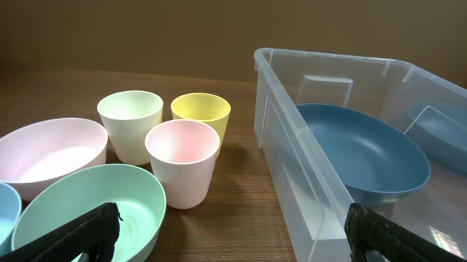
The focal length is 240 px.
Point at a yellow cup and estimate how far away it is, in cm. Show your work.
Pixel: (201, 106)
Edges: (180, 96), (226, 128)
Apparent size = √((226 − 180)² + (128 − 96)²) = 56 px
Actual size ≈ 7.8 cm
Distance = focal length × actual size / apparent size = 240 × 7.8 / 56 = 33.4 cm
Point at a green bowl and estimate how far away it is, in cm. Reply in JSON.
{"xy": [117, 183], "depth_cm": 26.1}
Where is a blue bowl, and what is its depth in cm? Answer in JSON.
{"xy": [378, 160], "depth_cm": 34.1}
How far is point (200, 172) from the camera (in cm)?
23.4
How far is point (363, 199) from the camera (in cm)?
25.2
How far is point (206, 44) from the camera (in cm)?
55.1
